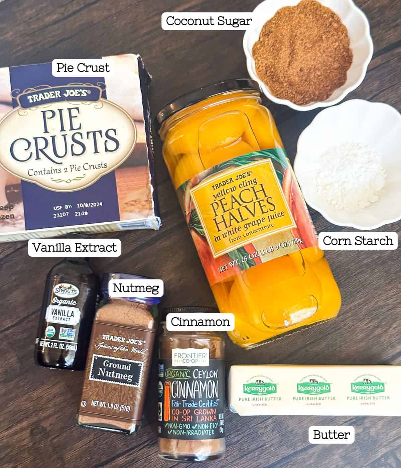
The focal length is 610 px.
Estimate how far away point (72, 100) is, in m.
0.421
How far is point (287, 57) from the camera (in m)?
0.411
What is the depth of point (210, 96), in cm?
40.5
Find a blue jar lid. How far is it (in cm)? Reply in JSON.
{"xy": [127, 276], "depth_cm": 42.1}
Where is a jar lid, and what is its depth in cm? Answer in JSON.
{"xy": [203, 96], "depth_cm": 40.4}
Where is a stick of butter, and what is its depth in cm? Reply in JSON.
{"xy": [315, 389], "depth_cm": 43.0}
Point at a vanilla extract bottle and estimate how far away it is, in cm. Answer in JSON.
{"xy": [66, 315], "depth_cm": 42.3}
